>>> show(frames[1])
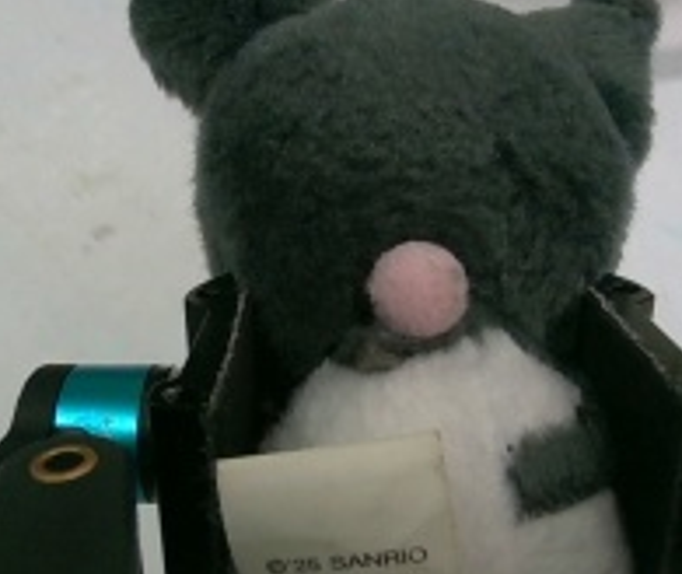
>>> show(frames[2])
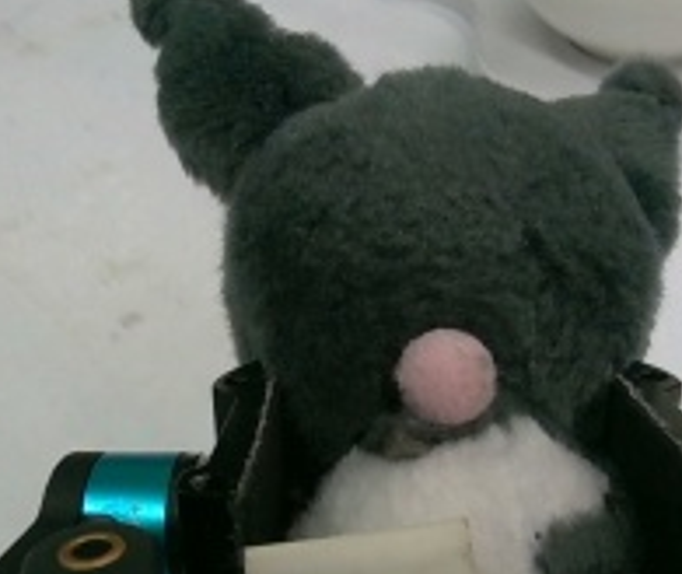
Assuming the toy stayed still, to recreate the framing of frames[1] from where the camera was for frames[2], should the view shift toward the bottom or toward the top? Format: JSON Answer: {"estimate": "toward the bottom"}
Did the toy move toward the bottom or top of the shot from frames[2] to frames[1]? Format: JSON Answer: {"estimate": "top"}
